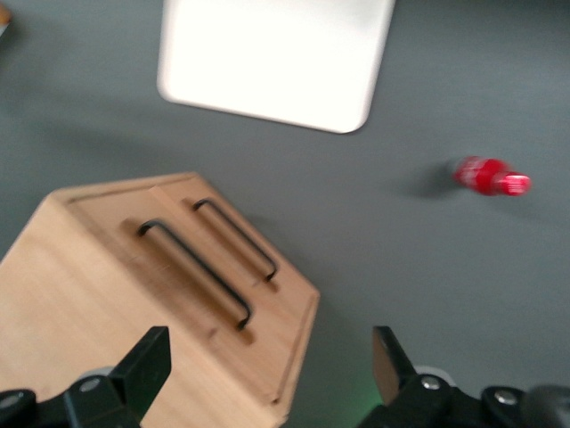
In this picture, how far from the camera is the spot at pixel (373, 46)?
Approximately 569 mm.
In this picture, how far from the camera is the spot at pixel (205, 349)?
Approximately 349 mm.
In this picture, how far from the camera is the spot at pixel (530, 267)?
Approximately 593 mm.
